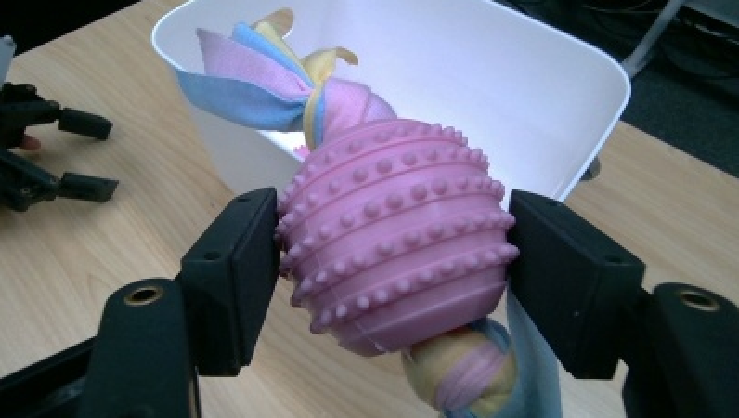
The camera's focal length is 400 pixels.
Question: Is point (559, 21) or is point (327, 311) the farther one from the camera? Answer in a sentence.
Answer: The more distant is point (559, 21).

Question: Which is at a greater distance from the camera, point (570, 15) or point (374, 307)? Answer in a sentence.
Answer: The more distant is point (570, 15).

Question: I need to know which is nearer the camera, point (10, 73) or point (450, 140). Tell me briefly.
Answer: Closer: point (450, 140)

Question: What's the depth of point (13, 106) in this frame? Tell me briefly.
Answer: Estimated at 320 mm.

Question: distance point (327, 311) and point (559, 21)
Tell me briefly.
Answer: Around 1856 mm, point to point.

